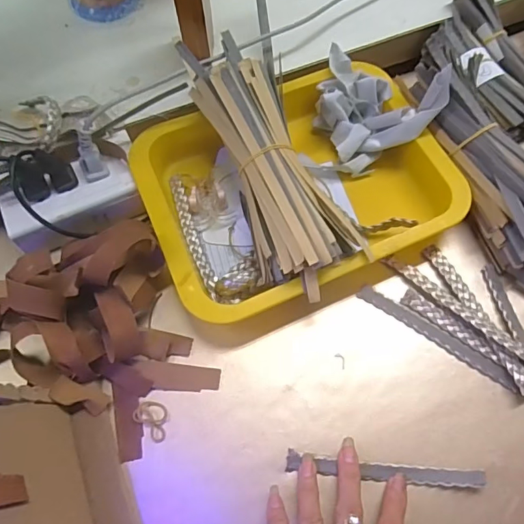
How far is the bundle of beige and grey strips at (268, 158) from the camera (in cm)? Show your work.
Endpoints: (175, 44), (315, 277)
Real span ≈ 21.9 cm
Span in the image = √((315 - 175)² + (277 - 44)²) = 272 px
Focal length ≈ 460 px
Distance = focal length · real span / span in the image = 460 · 21.9 / 272 = 37.0 cm
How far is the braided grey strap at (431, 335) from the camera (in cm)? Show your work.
Endpoints: (362, 288), (517, 386)
Real span ≈ 15.0 cm
Span in the image = √((517 - 362)² + (386 - 288)²) = 183 px
Distance = focal length · real span / span in the image = 460 · 15.0 / 183 = 37.7 cm
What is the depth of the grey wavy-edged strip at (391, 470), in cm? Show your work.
Endpoints: (285, 460), (486, 483)
Real span ≈ 14.5 cm
Span in the image = √((486 - 285)² + (483 - 460)²) = 202 px
Distance = focal length · real span / span in the image = 460 · 14.5 / 202 = 33.0 cm
